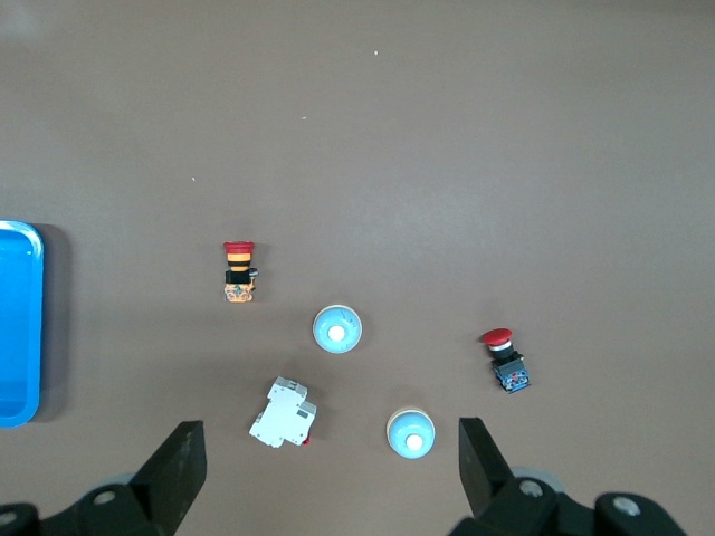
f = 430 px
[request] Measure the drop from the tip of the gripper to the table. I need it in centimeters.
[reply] 41.3 cm.
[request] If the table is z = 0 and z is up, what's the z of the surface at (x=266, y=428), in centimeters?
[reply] 3.6 cm.
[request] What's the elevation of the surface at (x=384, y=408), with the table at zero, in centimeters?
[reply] 0.0 cm.
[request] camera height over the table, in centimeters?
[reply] 57.4 cm.
